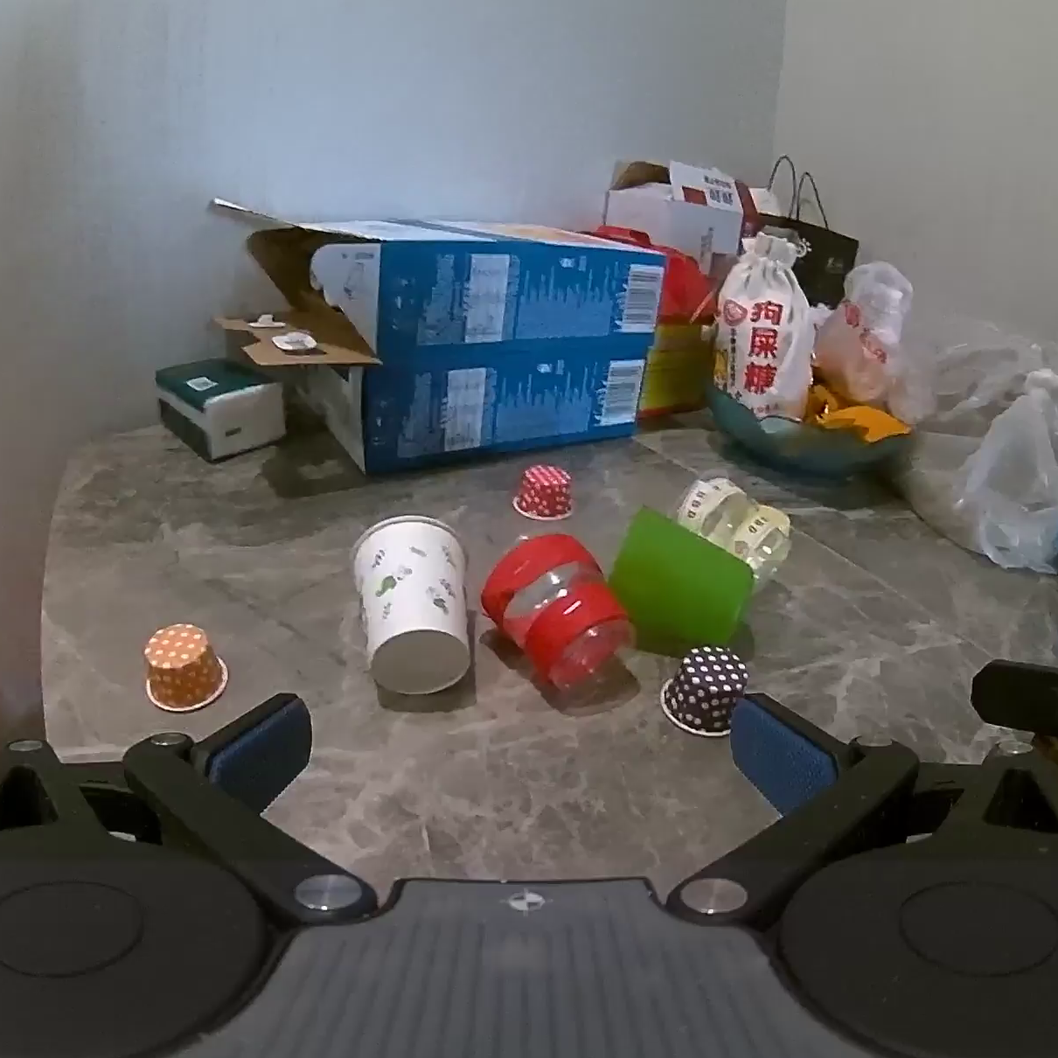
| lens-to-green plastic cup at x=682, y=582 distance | 36.8 cm |
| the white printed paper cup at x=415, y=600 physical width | 5.6 cm |
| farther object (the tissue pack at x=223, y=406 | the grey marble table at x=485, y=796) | The tissue pack |
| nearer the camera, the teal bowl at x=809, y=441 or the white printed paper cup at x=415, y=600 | The white printed paper cup |
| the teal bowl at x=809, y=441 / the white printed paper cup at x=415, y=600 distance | 44.0 cm |
